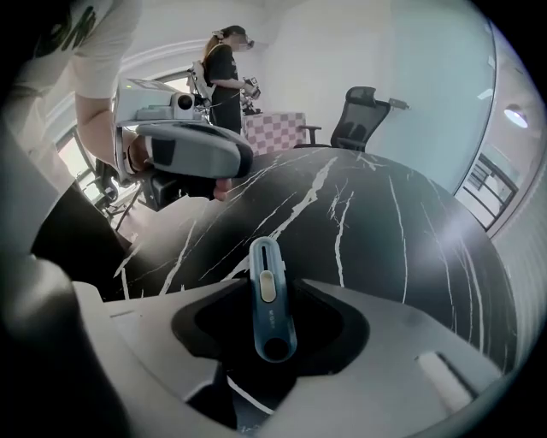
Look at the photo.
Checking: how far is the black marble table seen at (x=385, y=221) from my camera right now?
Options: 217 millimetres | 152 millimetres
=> 152 millimetres
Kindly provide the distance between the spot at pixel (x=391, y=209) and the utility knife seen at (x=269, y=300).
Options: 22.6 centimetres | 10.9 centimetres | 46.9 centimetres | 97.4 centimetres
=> 22.6 centimetres
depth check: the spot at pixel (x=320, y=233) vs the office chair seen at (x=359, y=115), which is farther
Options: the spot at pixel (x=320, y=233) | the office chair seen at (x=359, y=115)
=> the office chair seen at (x=359, y=115)
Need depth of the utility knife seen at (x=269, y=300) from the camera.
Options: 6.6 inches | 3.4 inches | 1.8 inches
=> 3.4 inches
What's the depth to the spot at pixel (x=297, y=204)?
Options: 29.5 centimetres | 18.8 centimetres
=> 18.8 centimetres
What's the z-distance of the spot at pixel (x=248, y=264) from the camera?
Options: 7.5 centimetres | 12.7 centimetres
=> 12.7 centimetres
